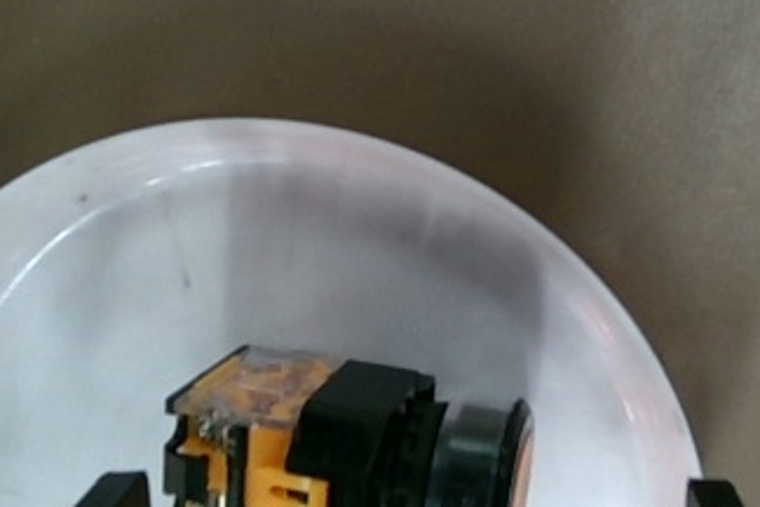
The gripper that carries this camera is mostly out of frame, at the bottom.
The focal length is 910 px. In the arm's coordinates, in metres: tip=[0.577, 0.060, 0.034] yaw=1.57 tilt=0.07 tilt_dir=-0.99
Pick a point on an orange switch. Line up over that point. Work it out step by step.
Orange switch: pixel (345, 456)
Spot straight below the gripper: (428, 492)
Gap right in the image ~ -0.015 m
Gap up in the image ~ 0.007 m
Image right, in the arm's axes = (cos(yaw), sin(yaw)) = (cos(1.57), sin(1.57)) = (0.001, 1.000)
Image up, in the arm's axes = (-sin(yaw), cos(yaw)) = (-1.000, 0.001)
Move = gap right * image right + gap up * image up = -0.015 * (0.001, 1.000) + 0.007 * (-1.000, 0.001) = (-0.007, -0.015) m
Target = tip + move = (0.577, 0.060) + (-0.007, -0.015) = (0.570, 0.045) m
Distance to move = sqrt((-0.007)**2 + (-0.015)**2) = 0.017 m
Lined up before the move (within 0.02 m)? 0.017 < 0.02, so yes
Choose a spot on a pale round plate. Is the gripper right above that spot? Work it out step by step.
Pale round plate: pixel (12, 308)
Spot straight below the gripper: (428, 492)
Gap right in the image ~ -0.096 m
Gap up in the image ~ 0.025 m
Image right, in the arm's axes = (cos(yaw), sin(yaw)) = (cos(1.57), sin(1.57)) = (0.001, 1.000)
Image up, in the arm's axes = (-sin(yaw), cos(yaw)) = (-1.000, 0.001)
Move = gap right * image right + gap up * image up = -0.096 * (0.001, 1.000) + 0.025 * (-1.000, 0.001) = (-0.025, -0.096) m
Target = tip + move = (0.577, 0.060) + (-0.025, -0.096) = (0.552, -0.036) m
Distance to move = sqrt((-0.025)**2 + (-0.096)**2) = 0.099 m
Lined up (within 0.02 m)? 0.099 >= 0.02, so no
